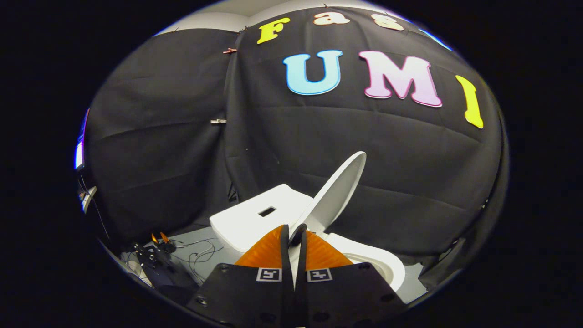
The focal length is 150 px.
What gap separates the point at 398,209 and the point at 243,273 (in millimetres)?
738

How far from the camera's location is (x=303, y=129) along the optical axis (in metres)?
0.713

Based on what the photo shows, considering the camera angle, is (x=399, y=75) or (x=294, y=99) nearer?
(x=399, y=75)

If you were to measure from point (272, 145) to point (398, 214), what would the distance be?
0.812 meters

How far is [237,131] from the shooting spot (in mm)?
935

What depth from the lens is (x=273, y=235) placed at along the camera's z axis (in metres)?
0.122

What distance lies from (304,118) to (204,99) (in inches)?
25.90

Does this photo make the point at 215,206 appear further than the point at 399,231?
Yes

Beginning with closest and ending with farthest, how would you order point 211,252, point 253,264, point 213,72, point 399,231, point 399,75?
point 253,264 < point 399,75 < point 399,231 < point 213,72 < point 211,252

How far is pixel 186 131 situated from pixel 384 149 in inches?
41.63

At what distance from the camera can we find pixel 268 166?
933 millimetres

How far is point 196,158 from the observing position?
32.02 inches

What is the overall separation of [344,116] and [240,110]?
67.7 cm

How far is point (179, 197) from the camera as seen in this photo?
779 millimetres

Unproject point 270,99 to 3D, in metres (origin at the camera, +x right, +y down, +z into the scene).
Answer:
(-0.143, -0.453, 0.750)

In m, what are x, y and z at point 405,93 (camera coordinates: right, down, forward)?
(0.445, -0.357, 0.399)

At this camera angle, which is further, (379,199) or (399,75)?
(379,199)

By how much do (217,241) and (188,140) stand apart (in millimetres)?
865

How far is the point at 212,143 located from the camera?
0.882 m

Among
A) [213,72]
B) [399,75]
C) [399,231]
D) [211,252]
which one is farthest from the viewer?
[211,252]

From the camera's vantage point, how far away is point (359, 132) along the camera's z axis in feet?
1.895

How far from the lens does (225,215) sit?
0.348 metres

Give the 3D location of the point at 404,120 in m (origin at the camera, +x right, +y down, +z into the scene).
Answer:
(0.439, -0.226, 0.453)
